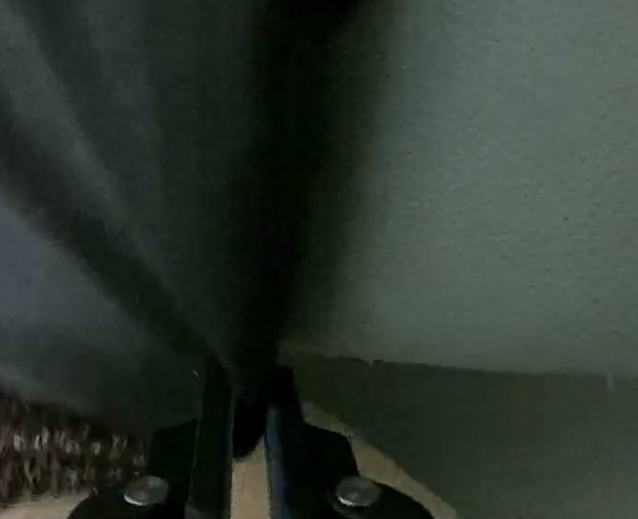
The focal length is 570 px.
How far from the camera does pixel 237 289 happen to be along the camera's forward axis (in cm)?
10.9

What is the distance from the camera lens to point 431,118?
9.0cm

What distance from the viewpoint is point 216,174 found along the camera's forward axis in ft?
0.335

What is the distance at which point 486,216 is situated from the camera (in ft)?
0.298

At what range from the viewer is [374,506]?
0.266 ft

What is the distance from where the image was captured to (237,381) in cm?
11.5

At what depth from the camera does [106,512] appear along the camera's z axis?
2.87 inches
